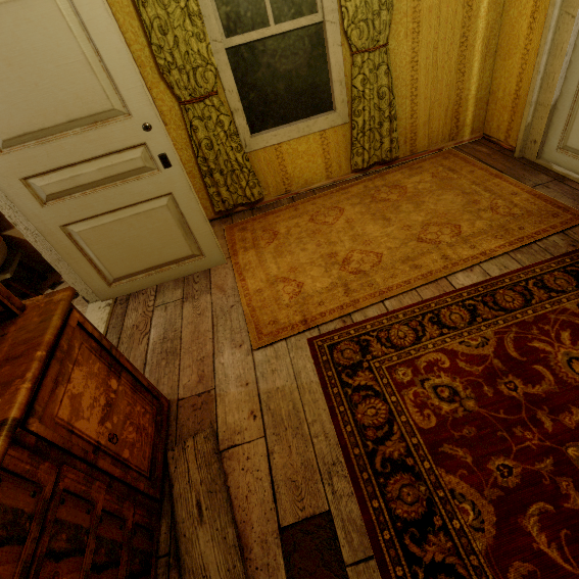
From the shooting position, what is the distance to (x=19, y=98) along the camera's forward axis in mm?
1869

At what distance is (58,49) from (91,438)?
197cm

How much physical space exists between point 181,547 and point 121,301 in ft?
6.55

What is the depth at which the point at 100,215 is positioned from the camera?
242 centimetres

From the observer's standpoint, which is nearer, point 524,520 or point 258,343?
point 524,520

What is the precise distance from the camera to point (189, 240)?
2.68 meters

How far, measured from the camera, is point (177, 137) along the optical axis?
9.62ft

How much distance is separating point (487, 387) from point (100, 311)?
9.32ft

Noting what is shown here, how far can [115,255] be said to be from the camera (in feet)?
8.62

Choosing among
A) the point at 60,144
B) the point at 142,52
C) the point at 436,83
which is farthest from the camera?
the point at 436,83

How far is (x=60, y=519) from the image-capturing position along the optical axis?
3.56 ft

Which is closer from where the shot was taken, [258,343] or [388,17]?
[258,343]

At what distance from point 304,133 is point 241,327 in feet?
6.51

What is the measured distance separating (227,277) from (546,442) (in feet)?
7.51

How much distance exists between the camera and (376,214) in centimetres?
291

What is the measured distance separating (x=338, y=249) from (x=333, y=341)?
0.92 meters

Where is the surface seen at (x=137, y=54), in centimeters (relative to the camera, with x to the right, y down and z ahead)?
(-116, -181, 250)

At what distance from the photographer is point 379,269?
242 centimetres

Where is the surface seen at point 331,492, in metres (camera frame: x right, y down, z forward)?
(0.19, 0.92, 1.51)

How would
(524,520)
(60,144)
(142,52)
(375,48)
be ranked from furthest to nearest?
(375,48)
(142,52)
(60,144)
(524,520)

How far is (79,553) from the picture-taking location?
3.65ft

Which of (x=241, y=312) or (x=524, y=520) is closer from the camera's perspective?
(x=524, y=520)

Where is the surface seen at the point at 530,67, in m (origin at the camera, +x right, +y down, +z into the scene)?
(2.10, -1.93, 2.68)
